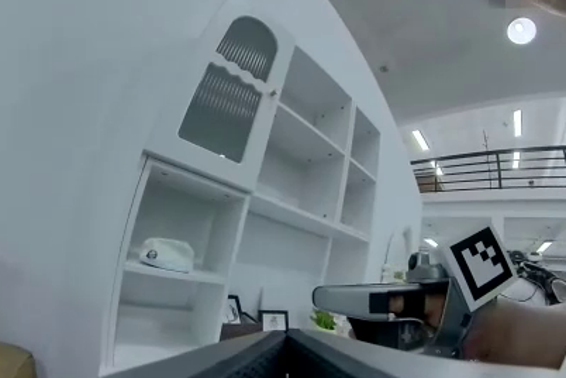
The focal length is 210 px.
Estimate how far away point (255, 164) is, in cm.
58.1
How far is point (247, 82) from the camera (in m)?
0.557
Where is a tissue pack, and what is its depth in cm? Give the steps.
Location: (165, 254)
Edge pixels: (138, 250), (193, 258)
Size in the image = sqrt((193 - 138)**2 + (258 - 250)**2) = 56 px
Actual size ~ 13.1 cm
Depth = focal length * actual size / size in the image = 210 * 13.1 / 56 = 49.1 cm
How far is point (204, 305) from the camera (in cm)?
62.2
